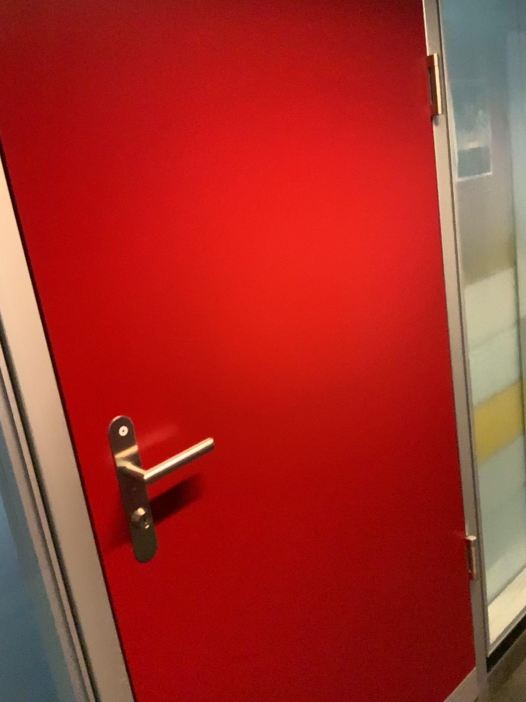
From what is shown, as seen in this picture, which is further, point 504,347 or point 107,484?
point 504,347

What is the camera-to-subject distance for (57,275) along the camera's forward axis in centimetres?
84

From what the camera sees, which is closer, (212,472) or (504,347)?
(212,472)

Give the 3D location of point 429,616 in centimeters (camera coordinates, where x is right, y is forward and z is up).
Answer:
(41, 158, -64)

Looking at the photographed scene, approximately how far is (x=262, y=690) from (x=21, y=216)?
94 cm

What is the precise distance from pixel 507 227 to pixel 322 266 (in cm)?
92

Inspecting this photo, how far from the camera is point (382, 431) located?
1.37 m

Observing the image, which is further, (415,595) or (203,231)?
(415,595)

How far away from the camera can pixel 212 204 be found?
3.32ft

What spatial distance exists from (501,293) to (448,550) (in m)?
0.74

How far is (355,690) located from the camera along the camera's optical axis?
55.1 inches

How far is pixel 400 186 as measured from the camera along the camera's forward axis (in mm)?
1336

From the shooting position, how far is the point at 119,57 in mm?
873

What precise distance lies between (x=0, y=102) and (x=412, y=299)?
3.04 ft

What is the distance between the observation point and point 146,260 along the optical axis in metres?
0.94

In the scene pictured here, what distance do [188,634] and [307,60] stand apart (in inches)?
39.2

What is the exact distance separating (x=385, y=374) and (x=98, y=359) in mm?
671

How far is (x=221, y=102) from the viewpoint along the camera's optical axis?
3.28 feet

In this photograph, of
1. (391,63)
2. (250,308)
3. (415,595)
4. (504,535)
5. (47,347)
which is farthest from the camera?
(504,535)

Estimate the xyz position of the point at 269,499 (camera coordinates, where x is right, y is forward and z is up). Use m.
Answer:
(0.01, 1.16, -0.27)

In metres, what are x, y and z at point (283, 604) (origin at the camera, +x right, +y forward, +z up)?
(0.04, 1.21, -0.48)

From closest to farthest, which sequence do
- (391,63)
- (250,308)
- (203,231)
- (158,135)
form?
(158,135) → (203,231) → (250,308) → (391,63)

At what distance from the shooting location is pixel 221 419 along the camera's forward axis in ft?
3.49
